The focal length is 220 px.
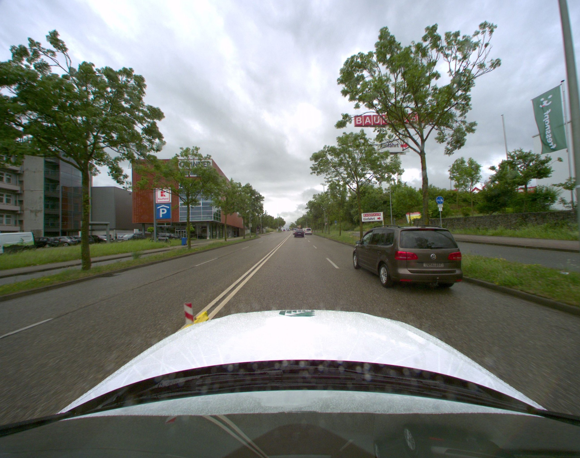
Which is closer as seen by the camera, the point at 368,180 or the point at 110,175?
the point at 110,175

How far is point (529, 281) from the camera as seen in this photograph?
193 inches

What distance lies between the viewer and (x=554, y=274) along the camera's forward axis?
500cm

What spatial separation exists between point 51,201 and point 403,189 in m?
79.4

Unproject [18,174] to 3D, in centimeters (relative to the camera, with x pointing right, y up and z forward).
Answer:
(-5949, 1128, 4684)

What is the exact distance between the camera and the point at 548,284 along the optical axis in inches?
181

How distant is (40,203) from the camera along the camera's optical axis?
47441mm

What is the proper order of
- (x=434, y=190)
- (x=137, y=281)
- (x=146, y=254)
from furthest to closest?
(x=434, y=190)
(x=146, y=254)
(x=137, y=281)

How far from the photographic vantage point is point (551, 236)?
11.5m

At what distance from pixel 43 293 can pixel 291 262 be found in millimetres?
8142

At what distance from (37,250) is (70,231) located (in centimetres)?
4271

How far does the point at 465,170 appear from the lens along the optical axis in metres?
22.0

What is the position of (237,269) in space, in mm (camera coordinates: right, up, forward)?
(-2230, -1636, 8553)

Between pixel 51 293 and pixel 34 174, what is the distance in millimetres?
65707

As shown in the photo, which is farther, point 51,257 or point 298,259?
point 51,257

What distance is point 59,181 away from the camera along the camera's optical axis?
5244 centimetres

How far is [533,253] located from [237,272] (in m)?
11.1

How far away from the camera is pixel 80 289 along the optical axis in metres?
6.79

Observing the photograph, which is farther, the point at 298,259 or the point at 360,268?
the point at 298,259

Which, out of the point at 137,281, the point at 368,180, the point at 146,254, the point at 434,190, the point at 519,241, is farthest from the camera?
the point at 434,190

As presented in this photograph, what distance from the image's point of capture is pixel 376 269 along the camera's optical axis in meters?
6.25

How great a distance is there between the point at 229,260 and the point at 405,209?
91.2 feet

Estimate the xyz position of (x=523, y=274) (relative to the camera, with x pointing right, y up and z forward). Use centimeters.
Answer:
(551, -112, 522)
